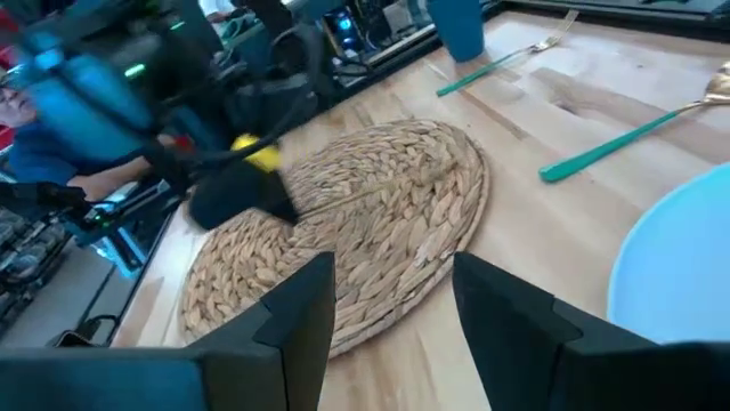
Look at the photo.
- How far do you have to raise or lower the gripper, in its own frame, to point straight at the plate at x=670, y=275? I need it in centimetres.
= down by 5.2
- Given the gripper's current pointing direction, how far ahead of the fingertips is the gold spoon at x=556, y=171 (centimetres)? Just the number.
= 20.8
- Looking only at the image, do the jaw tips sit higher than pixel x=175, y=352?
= yes
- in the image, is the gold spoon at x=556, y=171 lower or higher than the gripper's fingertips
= higher
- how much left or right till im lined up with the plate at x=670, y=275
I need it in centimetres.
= right by 16.2
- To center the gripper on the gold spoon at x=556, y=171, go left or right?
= right
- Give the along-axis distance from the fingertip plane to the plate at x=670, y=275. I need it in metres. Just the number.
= 0.082
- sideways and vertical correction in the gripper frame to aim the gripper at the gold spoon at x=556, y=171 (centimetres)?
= right by 15.5 / down by 2.7
